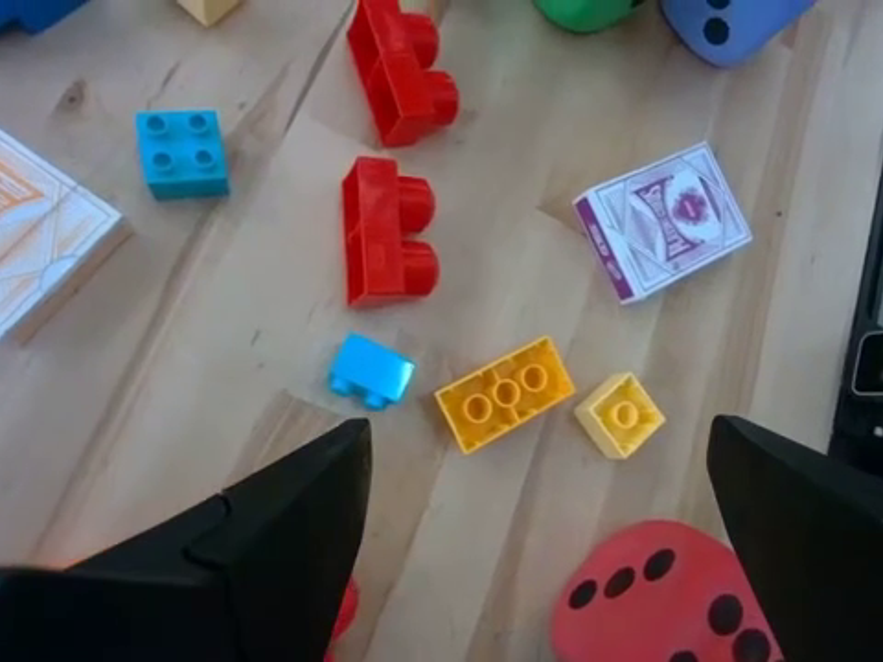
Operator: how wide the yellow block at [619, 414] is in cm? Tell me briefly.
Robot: Something like 3.6 cm.
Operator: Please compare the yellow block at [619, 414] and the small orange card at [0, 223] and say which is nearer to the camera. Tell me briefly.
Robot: Looks like the small orange card.
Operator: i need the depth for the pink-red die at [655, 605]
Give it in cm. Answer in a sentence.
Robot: The camera is 24.1 cm from the pink-red die at [655, 605].
